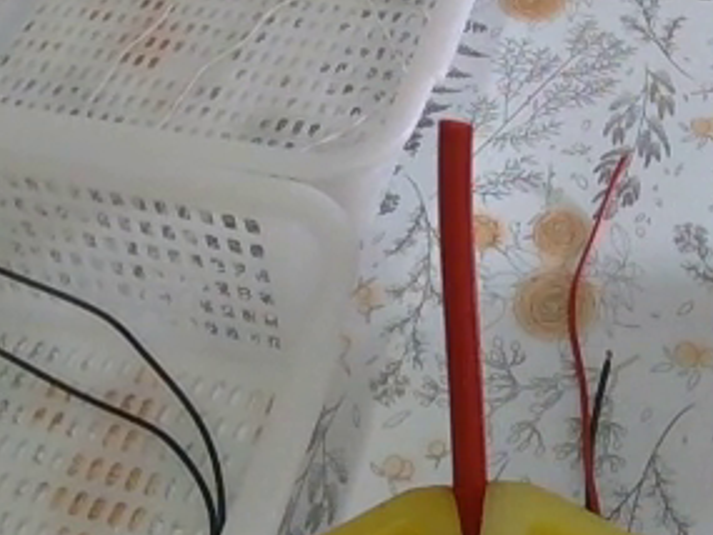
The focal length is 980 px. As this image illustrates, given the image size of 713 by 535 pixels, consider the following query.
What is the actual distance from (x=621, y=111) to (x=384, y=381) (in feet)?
0.658

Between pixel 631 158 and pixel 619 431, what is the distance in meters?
0.153

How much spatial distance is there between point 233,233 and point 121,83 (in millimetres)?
216

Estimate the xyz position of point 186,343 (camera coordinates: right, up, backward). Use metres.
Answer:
(-0.078, -0.035, -0.470)

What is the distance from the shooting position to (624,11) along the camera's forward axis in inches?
22.08

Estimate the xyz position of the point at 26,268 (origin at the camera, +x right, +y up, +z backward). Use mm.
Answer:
(-155, 0, -481)

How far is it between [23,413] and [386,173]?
20.6cm

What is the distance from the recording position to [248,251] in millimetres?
413

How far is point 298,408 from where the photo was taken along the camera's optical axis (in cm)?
33.7

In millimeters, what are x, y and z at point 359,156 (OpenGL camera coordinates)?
(2, 45, -394)

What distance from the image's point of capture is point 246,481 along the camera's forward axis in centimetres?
32.6

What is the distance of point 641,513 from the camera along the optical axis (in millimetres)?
401

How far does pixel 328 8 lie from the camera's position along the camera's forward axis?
1.944ft

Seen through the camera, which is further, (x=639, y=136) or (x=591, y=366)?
(x=639, y=136)

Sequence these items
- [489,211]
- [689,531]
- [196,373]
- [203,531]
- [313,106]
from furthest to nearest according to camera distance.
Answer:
[313,106] > [489,211] > [196,373] > [203,531] > [689,531]

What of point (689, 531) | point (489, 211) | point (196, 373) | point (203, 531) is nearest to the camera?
point (689, 531)

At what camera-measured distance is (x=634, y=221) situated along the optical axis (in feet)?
1.572

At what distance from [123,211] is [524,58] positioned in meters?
0.251

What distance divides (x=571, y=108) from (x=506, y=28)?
75 millimetres

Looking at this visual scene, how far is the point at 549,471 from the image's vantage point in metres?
0.418

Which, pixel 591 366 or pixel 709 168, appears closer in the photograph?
pixel 591 366

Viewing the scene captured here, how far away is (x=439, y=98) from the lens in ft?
1.788

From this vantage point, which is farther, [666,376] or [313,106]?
[313,106]
